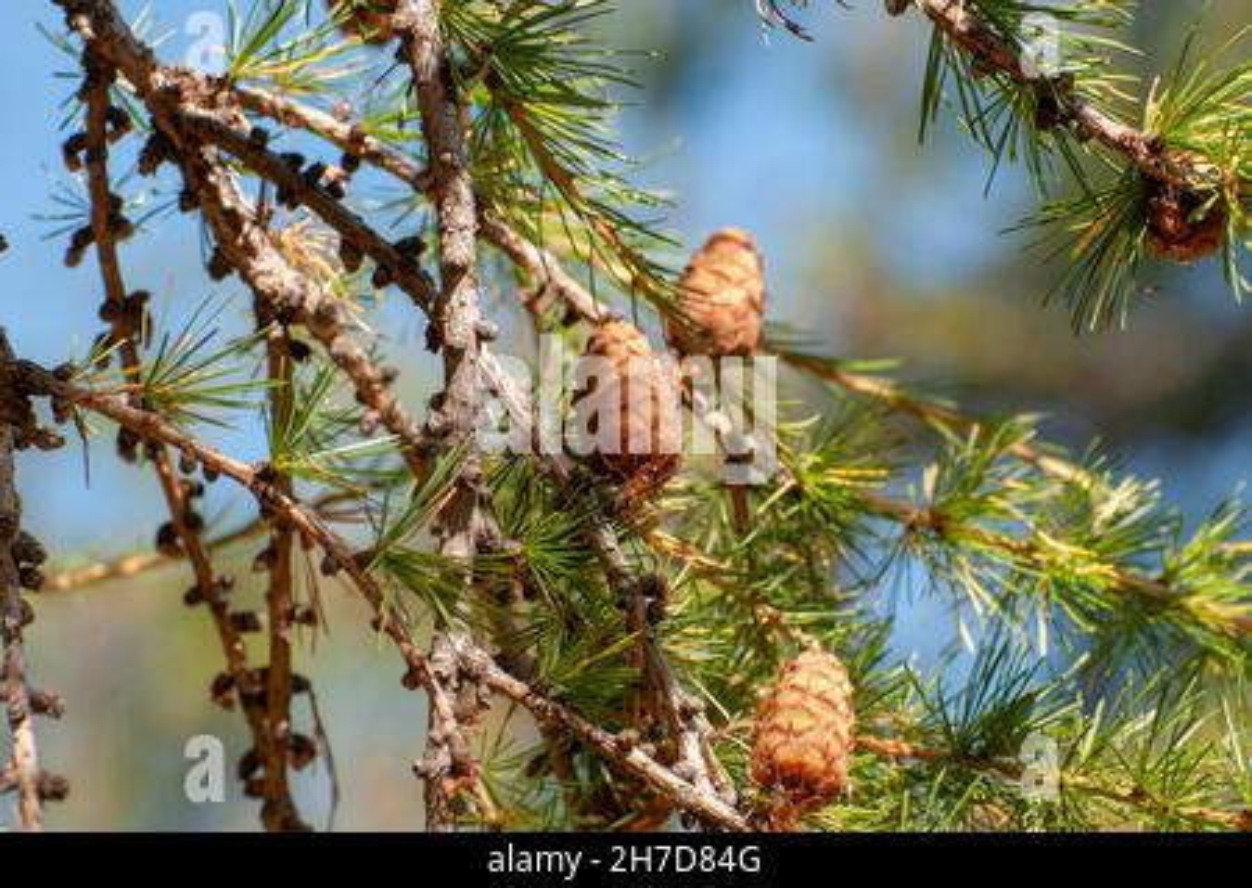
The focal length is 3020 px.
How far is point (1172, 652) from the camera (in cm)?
65.7
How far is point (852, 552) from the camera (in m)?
0.651
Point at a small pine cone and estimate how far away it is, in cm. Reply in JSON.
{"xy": [805, 733], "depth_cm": 52.4}
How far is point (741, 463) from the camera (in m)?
0.628
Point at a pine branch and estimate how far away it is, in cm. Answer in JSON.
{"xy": [162, 463], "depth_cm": 60.6}
